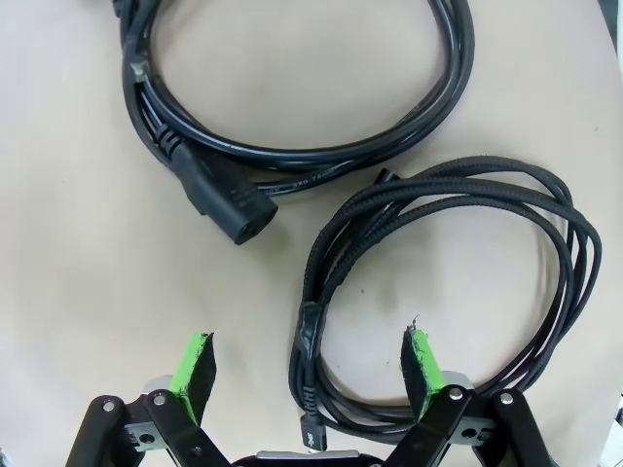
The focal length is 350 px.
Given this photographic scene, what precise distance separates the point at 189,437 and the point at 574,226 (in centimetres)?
20.2

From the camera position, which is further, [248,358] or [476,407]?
[248,358]

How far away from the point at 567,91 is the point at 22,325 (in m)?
0.36

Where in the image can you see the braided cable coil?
(546,198)

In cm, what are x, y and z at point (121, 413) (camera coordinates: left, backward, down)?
(5.8, -8.6, 5.2)

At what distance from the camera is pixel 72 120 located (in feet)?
0.47

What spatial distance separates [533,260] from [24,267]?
299 mm

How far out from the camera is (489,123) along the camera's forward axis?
0.15 metres

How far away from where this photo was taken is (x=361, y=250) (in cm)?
15.3

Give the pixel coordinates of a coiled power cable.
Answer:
[228, 205]

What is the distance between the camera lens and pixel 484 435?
0.294 feet

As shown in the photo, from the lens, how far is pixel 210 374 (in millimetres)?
135

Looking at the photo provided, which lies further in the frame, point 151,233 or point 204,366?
point 151,233

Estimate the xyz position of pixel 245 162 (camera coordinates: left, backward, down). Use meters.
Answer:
(0.027, -0.142, -0.033)

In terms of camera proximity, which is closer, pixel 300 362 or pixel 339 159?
pixel 339 159

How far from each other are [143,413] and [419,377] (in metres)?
0.09

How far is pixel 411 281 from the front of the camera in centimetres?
17.2

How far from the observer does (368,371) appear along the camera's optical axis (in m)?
0.18

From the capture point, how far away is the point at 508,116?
15.3 centimetres
